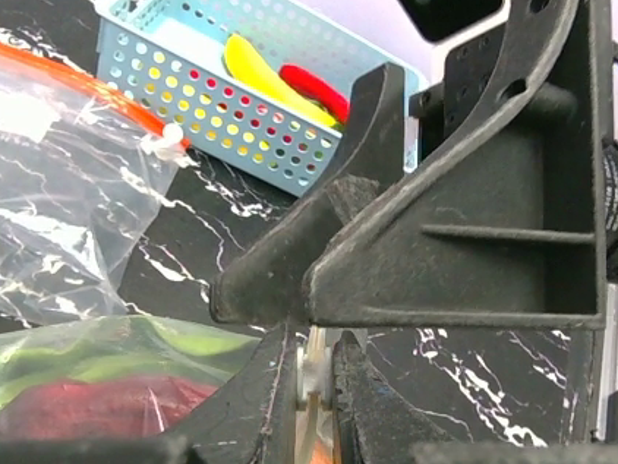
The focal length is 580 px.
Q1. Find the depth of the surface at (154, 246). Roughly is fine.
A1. 42 centimetres.

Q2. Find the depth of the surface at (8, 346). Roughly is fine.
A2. 32 centimetres.

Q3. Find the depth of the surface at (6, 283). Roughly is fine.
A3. 35 centimetres.

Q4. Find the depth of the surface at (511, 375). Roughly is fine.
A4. 50 centimetres.

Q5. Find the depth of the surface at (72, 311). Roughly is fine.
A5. 36 centimetres.

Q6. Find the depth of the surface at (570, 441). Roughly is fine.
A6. 48 centimetres.

